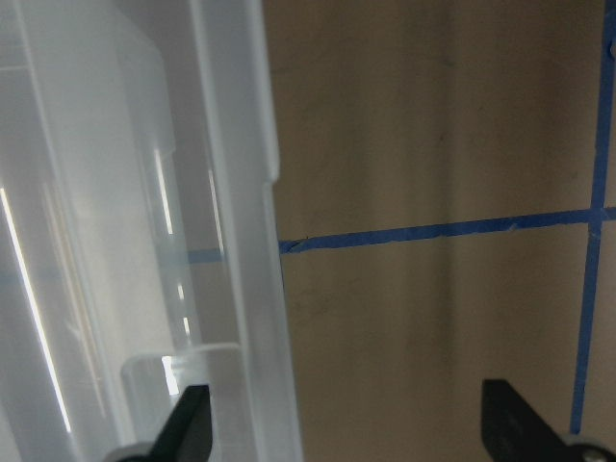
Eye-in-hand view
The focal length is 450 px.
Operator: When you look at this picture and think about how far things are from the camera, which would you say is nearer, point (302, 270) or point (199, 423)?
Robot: Point (199, 423)
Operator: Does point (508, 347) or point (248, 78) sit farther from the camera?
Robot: Point (508, 347)
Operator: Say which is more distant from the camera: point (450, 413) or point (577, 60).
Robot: Point (450, 413)
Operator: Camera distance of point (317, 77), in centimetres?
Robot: 29.1 centimeters
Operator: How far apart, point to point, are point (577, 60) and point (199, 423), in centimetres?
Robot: 31.5 centimeters
